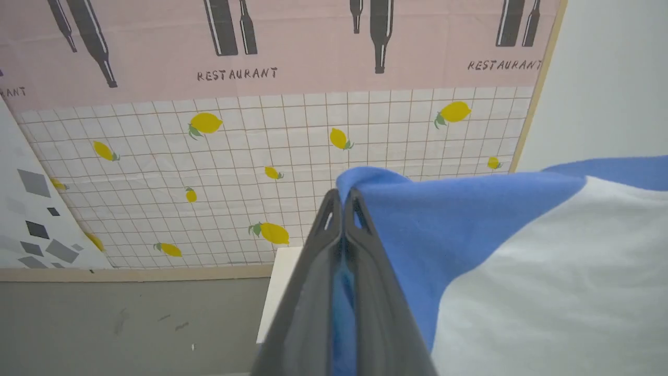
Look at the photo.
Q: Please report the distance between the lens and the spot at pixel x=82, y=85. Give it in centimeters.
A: approximately 55.2 centimetres
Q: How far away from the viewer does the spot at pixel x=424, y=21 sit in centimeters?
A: approximately 51.8 centimetres
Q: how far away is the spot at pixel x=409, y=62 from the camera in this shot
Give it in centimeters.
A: approximately 55.7 centimetres
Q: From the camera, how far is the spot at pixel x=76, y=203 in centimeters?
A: approximately 71.2 centimetres
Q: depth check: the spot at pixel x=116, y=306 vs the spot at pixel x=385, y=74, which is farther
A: the spot at pixel x=116, y=306
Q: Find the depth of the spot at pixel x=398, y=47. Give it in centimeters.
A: approximately 54.1 centimetres
